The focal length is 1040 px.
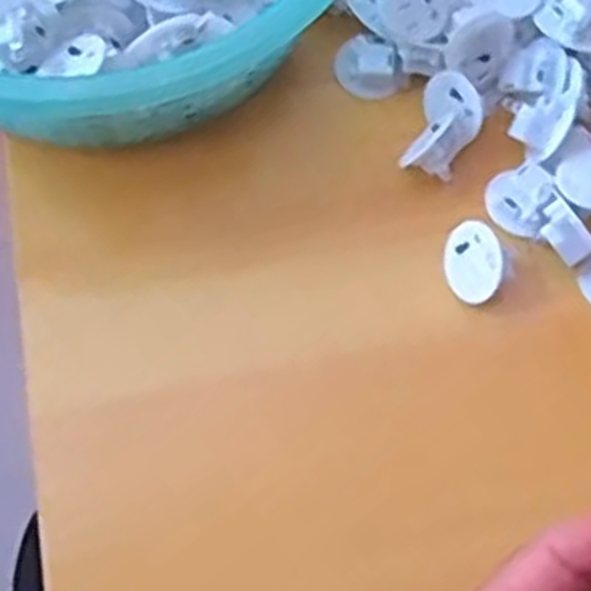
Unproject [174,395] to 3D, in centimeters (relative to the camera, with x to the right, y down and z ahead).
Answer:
(-4.7, 3.8, 40.9)

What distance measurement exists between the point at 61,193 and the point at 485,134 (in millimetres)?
187

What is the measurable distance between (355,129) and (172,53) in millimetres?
102

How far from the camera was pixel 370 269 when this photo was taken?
0.435 metres

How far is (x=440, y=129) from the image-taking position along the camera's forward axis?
1.429 ft

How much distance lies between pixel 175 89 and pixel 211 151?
0.065 metres

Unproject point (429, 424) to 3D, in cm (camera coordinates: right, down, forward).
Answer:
(5.4, 5.1, 41.6)

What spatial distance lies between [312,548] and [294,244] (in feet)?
0.408

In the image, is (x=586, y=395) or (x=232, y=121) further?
(x=232, y=121)

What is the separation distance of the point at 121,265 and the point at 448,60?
6.52 inches

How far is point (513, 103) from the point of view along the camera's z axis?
45.2 cm

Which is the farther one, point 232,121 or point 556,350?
point 232,121

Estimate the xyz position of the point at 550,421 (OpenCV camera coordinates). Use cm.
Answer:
(10.2, 5.0, 41.5)

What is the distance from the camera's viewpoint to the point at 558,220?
0.418m

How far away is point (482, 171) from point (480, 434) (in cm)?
11.5

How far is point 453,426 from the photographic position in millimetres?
416

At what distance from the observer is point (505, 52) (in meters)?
0.442

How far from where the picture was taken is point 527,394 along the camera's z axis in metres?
0.418

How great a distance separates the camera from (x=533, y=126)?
42.7 centimetres

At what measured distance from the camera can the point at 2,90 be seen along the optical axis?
1.219ft
